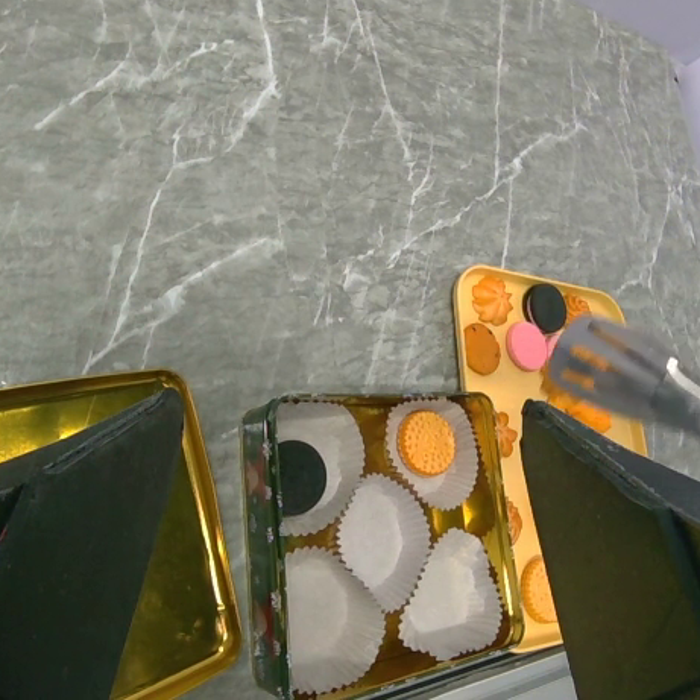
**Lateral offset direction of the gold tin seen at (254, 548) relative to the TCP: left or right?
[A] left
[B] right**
A

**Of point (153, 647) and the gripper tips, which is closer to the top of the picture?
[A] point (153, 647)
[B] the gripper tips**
B

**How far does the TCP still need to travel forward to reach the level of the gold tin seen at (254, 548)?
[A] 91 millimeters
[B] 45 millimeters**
B

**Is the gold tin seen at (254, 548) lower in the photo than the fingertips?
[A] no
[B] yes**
B

